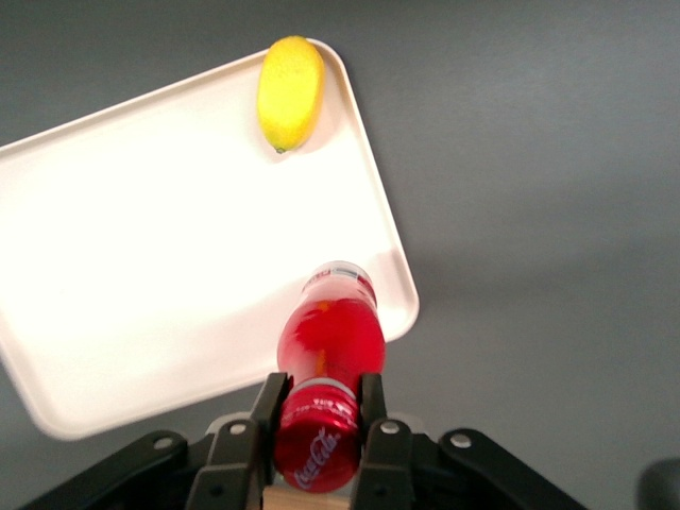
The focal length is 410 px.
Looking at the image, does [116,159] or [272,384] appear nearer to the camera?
[272,384]

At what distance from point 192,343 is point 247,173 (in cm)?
16.1

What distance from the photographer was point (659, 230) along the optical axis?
1.176ft

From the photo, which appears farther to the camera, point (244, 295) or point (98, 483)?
point (244, 295)

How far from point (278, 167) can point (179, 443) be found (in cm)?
26.9

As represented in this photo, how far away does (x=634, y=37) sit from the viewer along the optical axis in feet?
1.08

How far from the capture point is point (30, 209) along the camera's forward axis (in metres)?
0.35

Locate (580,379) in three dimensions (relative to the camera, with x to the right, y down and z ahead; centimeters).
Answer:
(22.3, 11.7, 38.3)

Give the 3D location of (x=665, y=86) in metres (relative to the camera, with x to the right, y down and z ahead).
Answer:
(0.266, -0.140, 0.336)

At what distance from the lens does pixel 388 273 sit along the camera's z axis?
360 mm

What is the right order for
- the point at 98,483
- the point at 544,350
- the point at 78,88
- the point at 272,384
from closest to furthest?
1. the point at 98,483
2. the point at 272,384
3. the point at 78,88
4. the point at 544,350

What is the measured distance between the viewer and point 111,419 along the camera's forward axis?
38.2 centimetres

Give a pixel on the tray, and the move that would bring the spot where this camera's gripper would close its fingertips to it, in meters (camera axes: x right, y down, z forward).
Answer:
(158, 256), offset (-0.152, -0.052, 0.200)

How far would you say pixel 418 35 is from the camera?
0.33 m

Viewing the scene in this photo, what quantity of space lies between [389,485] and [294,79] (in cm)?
27.3

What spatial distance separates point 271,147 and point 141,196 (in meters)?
0.12

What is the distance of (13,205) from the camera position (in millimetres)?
346

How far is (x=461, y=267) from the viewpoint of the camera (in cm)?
36.2

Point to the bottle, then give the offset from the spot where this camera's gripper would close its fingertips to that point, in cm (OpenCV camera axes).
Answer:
[330,337], offset (0.4, -2.0, 1.2)
